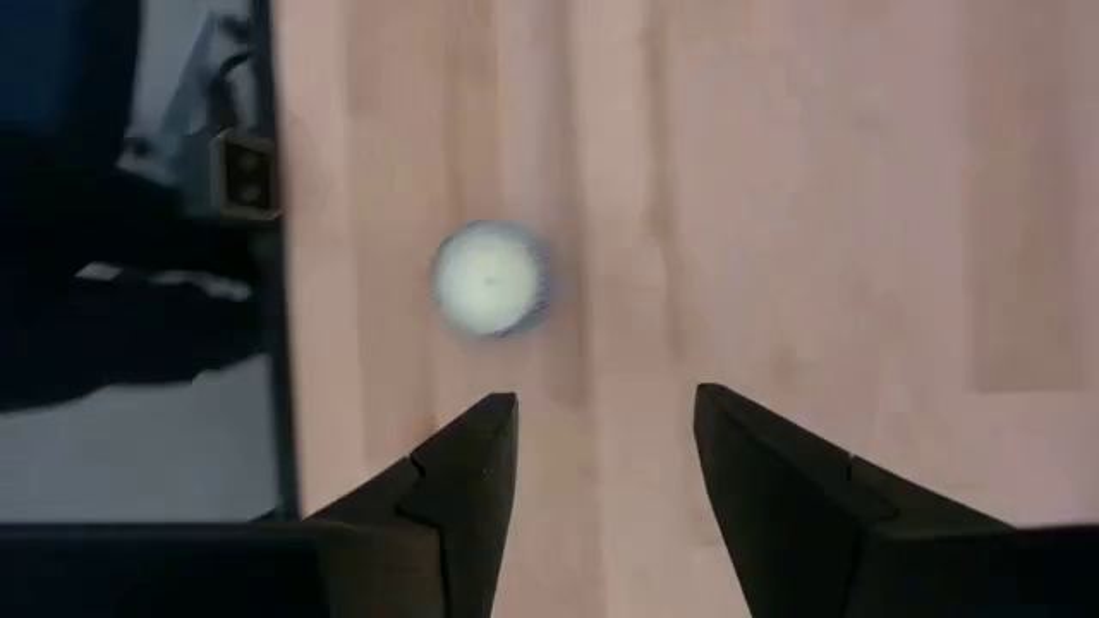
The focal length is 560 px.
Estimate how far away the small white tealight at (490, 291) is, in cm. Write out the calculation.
True size ≈ 6.0 cm
Edges: (490, 222), (490, 335)
Size in pixels = 335 - 222 = 113 px
Depth = focal length · true size / size in pixels = 560 · 6.0 / 113 = 29.7 cm
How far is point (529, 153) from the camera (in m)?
0.318
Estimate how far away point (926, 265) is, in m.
0.282
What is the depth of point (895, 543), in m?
0.052
